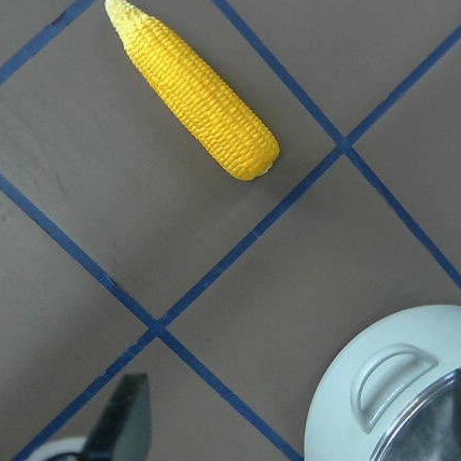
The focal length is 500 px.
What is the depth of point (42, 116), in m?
0.410
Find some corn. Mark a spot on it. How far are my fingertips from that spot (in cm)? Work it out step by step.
Where the fingertips would meet: pixel (296, 383), depth ≈ 16.0 cm
Corn: pixel (208, 108), depth ≈ 39.1 cm
Ahead = object depth − fingertip depth = 39.1 − 16.0 = 23.1 cm
Right of the fingertips ≈ -5.2 cm
Down from the fingertips ≈ -13.2 cm
Distance = √(ahead² + right² + down²) = √(23.1² + (-5.2)² + (-13.2)²) = 27.1 cm
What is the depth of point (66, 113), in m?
0.413
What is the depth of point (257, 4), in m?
0.436
